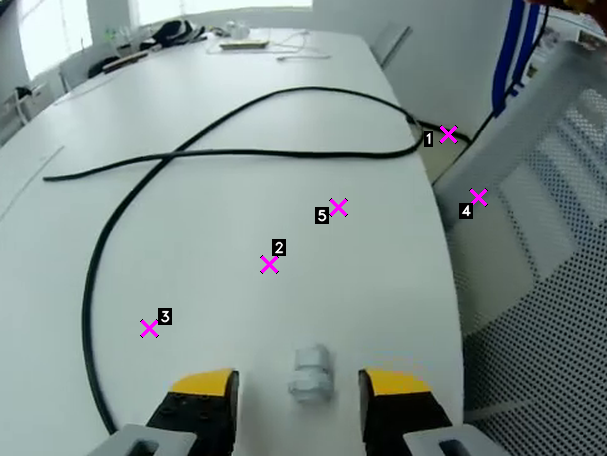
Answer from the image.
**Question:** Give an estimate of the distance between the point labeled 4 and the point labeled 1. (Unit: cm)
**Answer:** Roughly 234.0 centimetres

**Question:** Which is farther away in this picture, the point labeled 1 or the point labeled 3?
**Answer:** The point labeled 1

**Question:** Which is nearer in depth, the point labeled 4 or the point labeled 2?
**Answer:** The point labeled 2

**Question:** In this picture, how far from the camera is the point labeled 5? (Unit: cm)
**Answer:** Roughly 22.2 centimetres

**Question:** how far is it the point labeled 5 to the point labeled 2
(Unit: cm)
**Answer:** Roughly 8.0 centimetres

